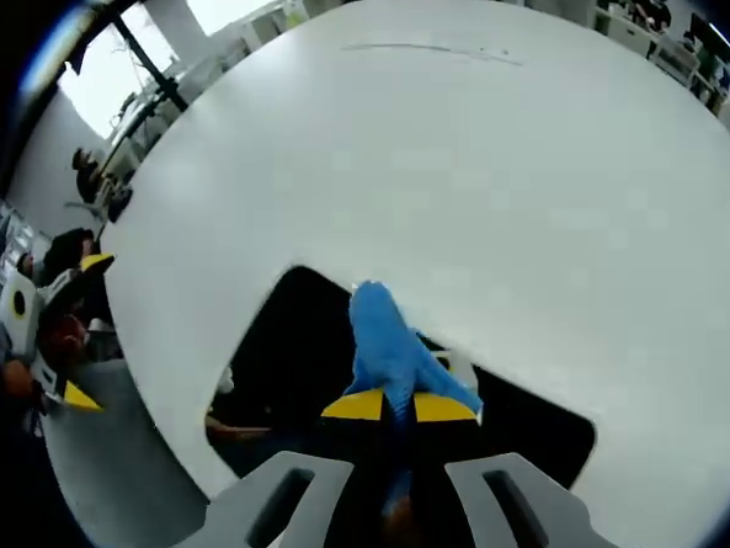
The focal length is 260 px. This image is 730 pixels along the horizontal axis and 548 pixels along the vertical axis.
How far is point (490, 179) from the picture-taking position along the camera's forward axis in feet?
0.54

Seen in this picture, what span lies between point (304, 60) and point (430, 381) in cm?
51.4

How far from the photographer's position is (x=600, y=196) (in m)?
0.14

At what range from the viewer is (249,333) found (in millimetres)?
166

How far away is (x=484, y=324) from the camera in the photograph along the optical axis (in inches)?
5.25

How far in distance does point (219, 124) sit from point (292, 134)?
203mm

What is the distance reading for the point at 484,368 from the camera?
0.402ft

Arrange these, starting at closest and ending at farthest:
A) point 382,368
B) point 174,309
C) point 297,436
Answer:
point 382,368, point 297,436, point 174,309

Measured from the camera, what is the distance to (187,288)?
207 millimetres

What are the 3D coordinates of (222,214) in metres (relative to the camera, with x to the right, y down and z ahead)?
(-0.143, -0.058, 0.226)

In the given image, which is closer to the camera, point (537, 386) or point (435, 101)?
point (537, 386)

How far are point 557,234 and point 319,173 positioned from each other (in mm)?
190

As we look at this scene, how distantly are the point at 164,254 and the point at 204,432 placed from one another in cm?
20.5

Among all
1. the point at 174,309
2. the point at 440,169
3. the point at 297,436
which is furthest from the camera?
the point at 174,309

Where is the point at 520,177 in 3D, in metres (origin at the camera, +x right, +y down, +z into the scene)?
(0.114, -0.072, 0.159)

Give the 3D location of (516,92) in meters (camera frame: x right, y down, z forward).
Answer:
(0.159, -0.198, 0.194)

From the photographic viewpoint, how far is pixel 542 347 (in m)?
0.12

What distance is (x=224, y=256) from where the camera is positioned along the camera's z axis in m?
0.20

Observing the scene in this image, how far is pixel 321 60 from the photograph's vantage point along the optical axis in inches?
12.71

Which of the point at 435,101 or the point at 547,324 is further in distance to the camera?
the point at 435,101

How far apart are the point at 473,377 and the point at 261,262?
0.17 m

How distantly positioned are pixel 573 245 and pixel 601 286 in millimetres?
35

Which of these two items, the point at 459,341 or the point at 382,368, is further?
the point at 459,341
